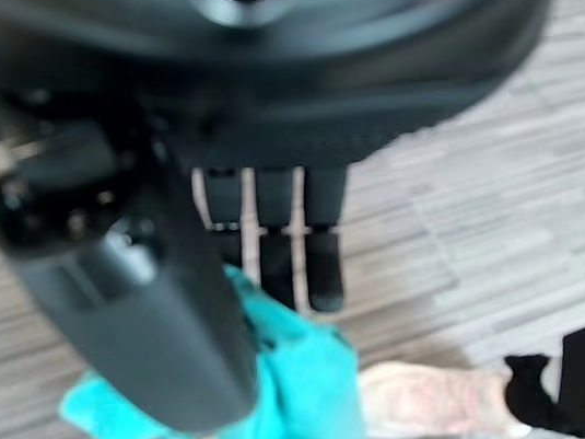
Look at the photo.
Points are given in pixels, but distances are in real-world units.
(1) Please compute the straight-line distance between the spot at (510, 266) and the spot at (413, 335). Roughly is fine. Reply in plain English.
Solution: The distance from the spot at (510, 266) to the spot at (413, 335) is 0.24 m.
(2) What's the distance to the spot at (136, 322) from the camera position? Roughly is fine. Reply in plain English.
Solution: The camera's distance to the spot at (136, 322) comes out to 0.06 m.
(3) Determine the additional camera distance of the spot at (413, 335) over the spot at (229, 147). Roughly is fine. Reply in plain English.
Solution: How much farther the spot at (413, 335) is than the spot at (229, 147) from the camera: 0.52 m.
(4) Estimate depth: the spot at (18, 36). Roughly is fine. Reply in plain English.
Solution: The spot at (18, 36) is at a depth of 0.04 m.
